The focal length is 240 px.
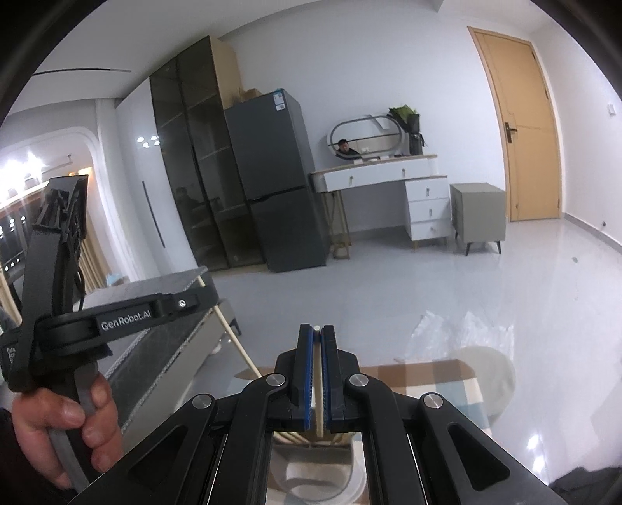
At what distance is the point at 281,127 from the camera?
1.440 meters

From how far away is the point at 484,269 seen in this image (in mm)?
1309

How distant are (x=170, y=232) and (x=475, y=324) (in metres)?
2.607

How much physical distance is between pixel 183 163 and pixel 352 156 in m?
1.499

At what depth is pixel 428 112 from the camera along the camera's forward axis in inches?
62.75

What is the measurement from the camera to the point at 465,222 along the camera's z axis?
1398 millimetres

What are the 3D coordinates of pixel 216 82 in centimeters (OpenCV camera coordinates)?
(-82.6, -153.4, 138.2)

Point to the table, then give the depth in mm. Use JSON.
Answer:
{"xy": [443, 380], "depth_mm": 411}

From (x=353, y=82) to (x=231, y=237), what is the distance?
5.786 ft

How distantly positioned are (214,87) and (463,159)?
2.251 meters

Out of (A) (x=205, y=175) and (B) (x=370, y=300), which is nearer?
(B) (x=370, y=300)

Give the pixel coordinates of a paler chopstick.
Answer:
(318, 388)

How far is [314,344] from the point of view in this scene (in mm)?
112

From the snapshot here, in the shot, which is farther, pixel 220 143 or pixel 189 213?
pixel 189 213

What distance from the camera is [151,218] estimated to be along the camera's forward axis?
81.48 inches

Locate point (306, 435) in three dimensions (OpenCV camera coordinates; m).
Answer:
(-0.013, 0.216, 0.258)

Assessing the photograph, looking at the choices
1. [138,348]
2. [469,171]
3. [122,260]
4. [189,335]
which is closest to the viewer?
[138,348]

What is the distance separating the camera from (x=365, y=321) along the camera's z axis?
1197 millimetres

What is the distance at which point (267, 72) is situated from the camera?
1640mm

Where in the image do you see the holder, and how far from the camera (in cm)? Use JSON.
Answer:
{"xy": [311, 470], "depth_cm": 23.7}
